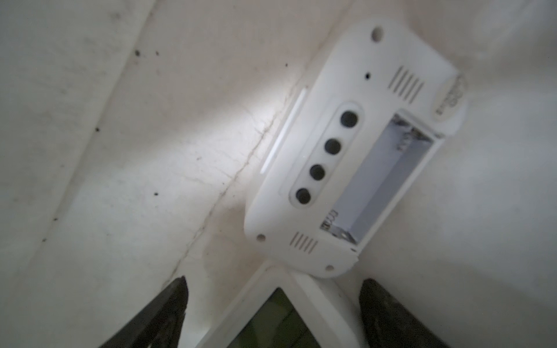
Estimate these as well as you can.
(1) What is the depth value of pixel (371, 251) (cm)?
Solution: about 9.9 centimeters
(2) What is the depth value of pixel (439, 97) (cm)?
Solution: about 6.9 centimeters
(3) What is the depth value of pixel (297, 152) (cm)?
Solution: about 7.7 centimeters
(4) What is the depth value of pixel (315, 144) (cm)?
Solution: about 7.5 centimeters
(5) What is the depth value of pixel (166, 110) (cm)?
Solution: about 10.0 centimeters
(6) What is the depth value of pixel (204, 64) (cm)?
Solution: about 9.5 centimeters
